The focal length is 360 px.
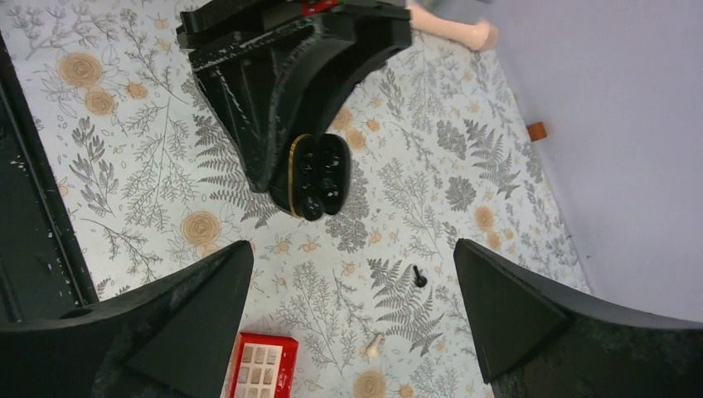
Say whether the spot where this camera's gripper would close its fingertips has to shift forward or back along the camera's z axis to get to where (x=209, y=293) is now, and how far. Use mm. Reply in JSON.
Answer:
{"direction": "back", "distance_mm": 44}

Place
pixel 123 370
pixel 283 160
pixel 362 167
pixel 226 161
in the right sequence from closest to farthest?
pixel 123 370 → pixel 283 160 → pixel 226 161 → pixel 362 167

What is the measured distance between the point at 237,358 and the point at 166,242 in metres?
0.150

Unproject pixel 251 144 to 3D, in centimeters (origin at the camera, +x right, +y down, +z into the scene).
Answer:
(-6.1, -3.4, 21.1)

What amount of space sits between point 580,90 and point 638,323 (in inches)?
25.59

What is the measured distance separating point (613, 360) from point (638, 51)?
2.043 feet

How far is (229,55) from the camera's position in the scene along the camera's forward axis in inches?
6.78

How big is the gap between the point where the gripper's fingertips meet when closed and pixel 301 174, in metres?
0.079

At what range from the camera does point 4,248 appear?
1.105 ft

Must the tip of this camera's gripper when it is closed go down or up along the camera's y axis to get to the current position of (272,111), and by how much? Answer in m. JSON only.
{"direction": "up", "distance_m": 0.064}

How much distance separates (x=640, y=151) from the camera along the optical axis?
543mm

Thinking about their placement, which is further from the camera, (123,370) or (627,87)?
(627,87)

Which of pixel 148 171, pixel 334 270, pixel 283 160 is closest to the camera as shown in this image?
pixel 283 160

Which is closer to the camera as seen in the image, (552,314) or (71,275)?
(552,314)

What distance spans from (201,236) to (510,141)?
21.05 inches

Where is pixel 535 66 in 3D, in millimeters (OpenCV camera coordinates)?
(323, -244, 637)

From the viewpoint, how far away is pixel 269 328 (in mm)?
422

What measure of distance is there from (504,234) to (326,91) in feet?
1.611

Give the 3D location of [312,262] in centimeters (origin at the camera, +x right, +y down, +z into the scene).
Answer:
(-5.5, 7.6, 45.8)

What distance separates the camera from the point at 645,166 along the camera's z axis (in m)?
0.544

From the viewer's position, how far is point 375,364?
0.468m

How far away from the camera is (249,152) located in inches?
8.46

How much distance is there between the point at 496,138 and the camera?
633 mm

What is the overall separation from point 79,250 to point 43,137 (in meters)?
0.124

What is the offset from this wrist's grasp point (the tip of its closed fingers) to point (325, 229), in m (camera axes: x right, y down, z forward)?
(-0.038, 0.016, 0.323)

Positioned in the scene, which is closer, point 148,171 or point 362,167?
point 148,171

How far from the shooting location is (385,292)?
1.615ft
